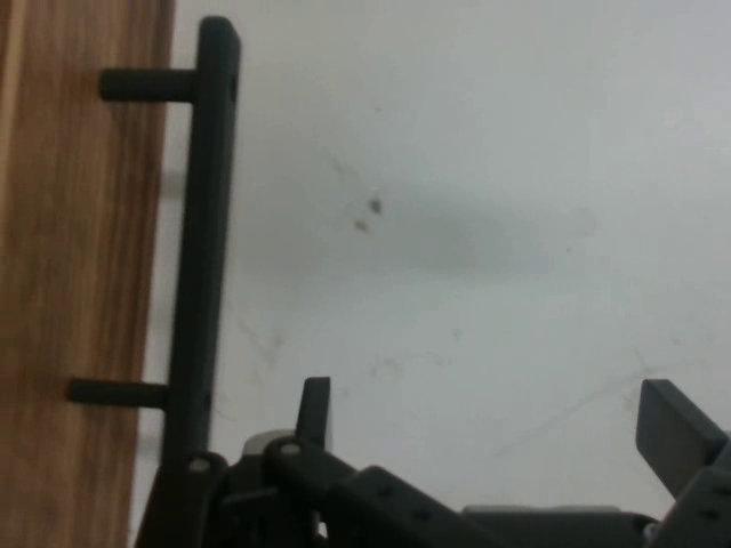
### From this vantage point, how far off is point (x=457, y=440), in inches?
12.6 inches.

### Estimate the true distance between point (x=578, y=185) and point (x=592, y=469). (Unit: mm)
131 millimetres.

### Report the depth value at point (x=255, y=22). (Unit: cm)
36.0 centimetres.

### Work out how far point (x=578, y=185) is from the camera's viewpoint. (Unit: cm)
32.8 centimetres.

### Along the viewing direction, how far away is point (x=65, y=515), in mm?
278 millimetres.

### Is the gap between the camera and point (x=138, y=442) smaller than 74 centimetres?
Yes.

